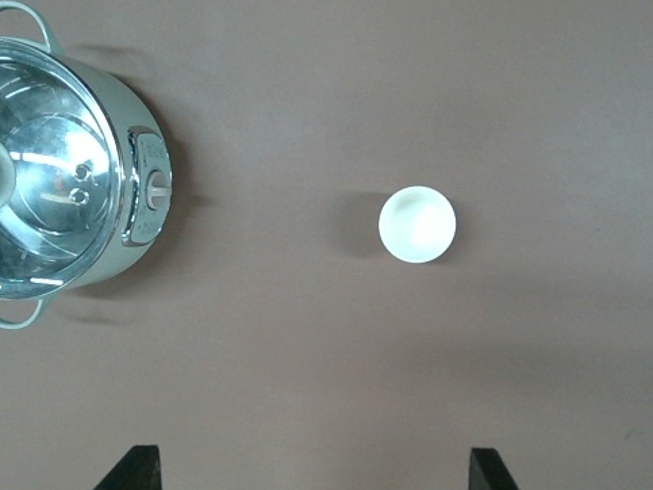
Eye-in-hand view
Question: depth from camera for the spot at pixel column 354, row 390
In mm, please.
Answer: 638 millimetres

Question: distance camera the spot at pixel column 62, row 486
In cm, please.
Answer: 68.3 centimetres

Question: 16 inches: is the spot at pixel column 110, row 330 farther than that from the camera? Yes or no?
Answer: yes

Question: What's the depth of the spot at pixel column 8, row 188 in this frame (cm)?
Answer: 47.9 centimetres

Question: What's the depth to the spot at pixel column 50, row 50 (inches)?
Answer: 20.0 inches

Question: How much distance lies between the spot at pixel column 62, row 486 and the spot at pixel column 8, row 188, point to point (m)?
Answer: 0.427 metres

